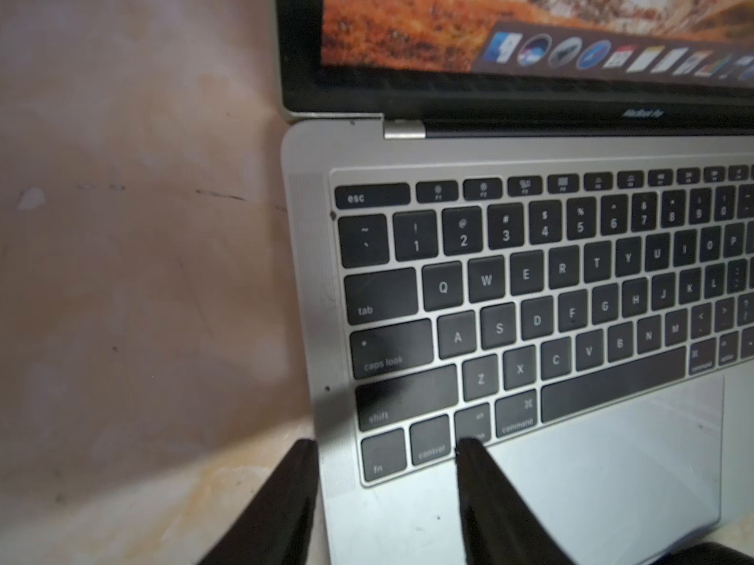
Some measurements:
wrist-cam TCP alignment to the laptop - 69 mm to the right / 66 mm up
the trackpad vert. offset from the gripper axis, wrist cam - 68 mm down
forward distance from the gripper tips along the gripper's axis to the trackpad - 38 mm
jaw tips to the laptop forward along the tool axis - 72 mm
